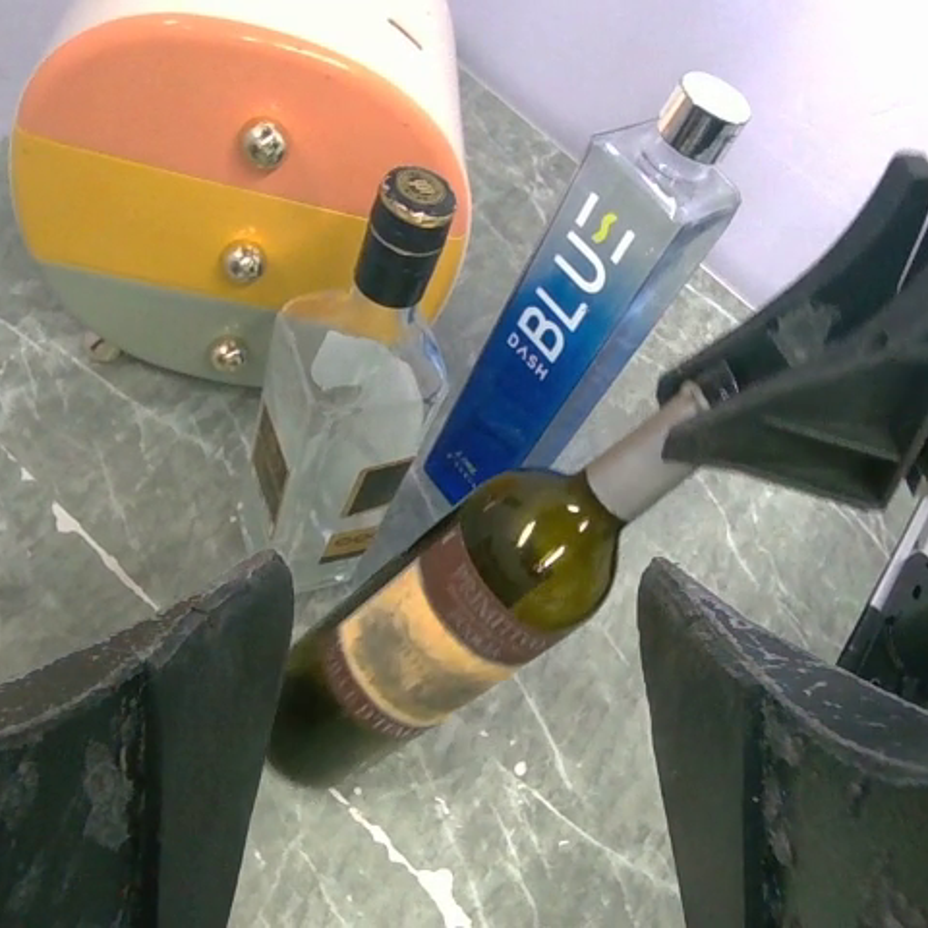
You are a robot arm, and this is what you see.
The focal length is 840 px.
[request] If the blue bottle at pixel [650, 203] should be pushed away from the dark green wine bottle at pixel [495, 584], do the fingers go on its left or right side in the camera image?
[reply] Left.
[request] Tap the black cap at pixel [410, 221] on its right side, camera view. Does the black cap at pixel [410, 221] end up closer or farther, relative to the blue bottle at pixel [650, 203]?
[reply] Farther.
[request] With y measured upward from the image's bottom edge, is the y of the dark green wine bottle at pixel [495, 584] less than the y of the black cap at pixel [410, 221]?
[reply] Yes.
